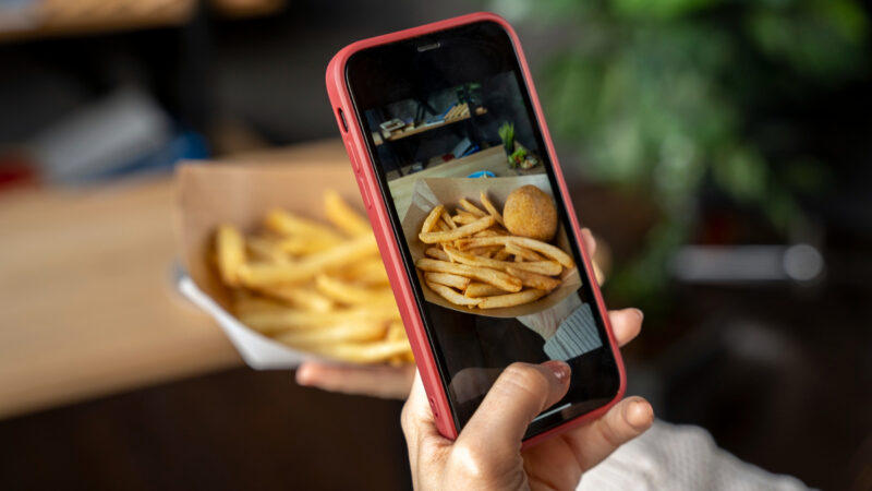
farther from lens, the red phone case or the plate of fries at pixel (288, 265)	The plate of fries.
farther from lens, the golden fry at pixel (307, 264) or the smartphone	The golden fry.
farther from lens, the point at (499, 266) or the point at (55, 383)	The point at (55, 383).
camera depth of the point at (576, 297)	0.392 meters.
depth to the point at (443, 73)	0.373 meters.
